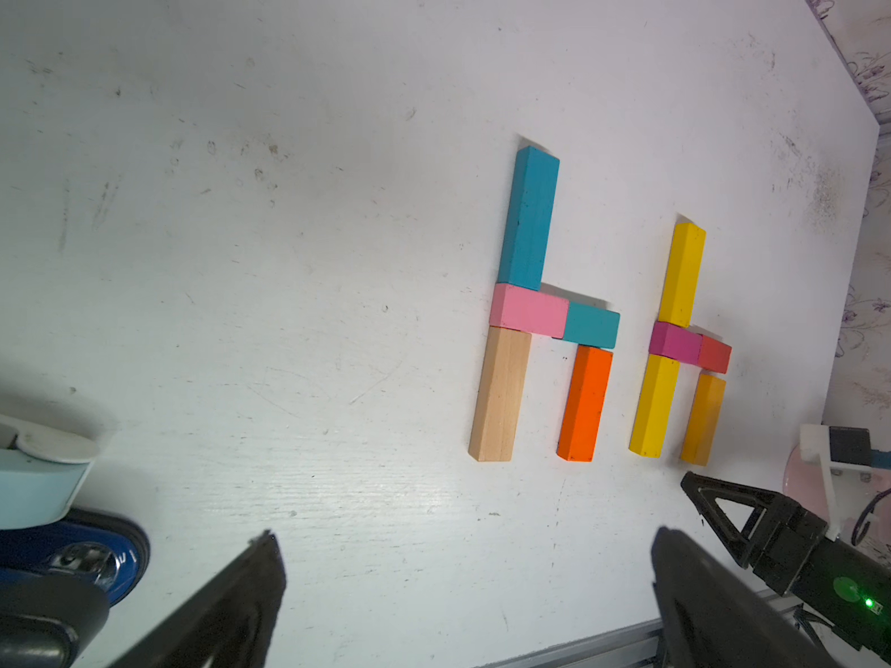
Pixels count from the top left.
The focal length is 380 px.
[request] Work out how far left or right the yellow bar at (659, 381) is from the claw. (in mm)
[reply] right 175
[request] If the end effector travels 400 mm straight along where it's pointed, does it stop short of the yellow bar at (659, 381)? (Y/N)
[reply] N
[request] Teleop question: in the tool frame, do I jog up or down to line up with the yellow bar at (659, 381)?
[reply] down
